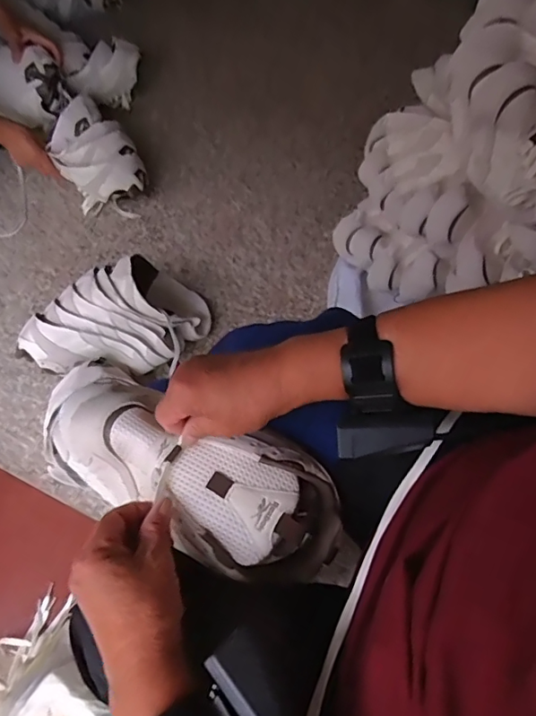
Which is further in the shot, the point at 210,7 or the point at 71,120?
the point at 210,7

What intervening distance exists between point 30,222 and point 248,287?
535 millimetres

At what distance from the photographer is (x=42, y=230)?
1128 mm

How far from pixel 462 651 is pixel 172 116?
4.366 feet

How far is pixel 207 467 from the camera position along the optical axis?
410 millimetres

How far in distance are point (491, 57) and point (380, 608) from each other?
681mm

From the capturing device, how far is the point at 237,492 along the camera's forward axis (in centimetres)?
39.7

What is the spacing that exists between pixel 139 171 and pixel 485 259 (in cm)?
73.2

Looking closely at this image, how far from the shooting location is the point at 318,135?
1131 millimetres

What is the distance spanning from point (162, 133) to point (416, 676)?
1.295m

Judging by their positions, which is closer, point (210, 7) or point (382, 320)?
point (382, 320)

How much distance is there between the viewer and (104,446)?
0.431m

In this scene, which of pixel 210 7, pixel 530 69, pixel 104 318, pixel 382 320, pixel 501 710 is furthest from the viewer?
pixel 210 7

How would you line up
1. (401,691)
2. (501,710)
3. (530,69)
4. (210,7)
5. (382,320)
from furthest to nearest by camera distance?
(210,7) > (530,69) > (382,320) > (401,691) > (501,710)

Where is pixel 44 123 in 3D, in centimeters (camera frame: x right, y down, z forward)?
(-51.6, -54.0, 117.1)

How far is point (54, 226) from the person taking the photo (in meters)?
1.127

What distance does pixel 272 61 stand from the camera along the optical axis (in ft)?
4.278

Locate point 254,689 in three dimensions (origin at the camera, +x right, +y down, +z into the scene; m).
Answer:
(-0.008, 0.196, 0.300)

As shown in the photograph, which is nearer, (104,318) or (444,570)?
(444,570)

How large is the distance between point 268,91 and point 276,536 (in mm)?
1183

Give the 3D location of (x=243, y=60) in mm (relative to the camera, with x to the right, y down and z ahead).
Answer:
(-65, -782, 1336)

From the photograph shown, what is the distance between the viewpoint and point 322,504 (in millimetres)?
429

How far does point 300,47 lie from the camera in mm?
1295
